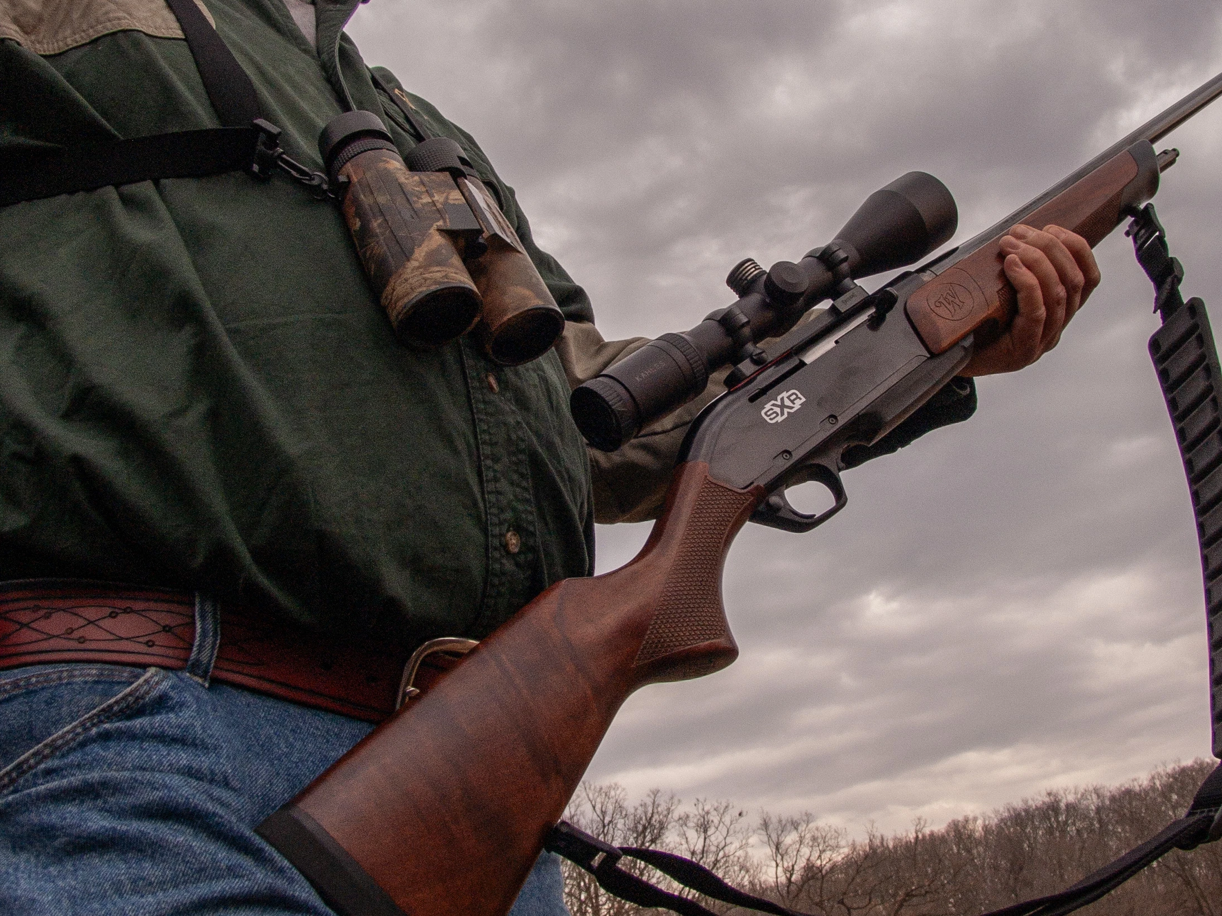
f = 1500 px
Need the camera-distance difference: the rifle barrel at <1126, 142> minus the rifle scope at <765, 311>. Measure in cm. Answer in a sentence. The extra depth of the rifle barrel at <1126, 142> over the rifle scope at <765, 311> is 21.2 cm.
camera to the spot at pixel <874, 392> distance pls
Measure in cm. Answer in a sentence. From the viewpoint of this photo, the spot at pixel <874, 392> is 102.2 cm away.
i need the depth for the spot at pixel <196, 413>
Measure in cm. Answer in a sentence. The distance between the lens and the spot at pixel <196, 413> is 69.0 cm.
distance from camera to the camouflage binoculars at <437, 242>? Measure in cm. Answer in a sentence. The camouflage binoculars at <437, 242> appear at a camera distance of 77.3 cm.
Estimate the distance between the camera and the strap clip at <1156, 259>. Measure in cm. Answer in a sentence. The strap clip at <1156, 259> has a depth from the camera of 116.8 cm.
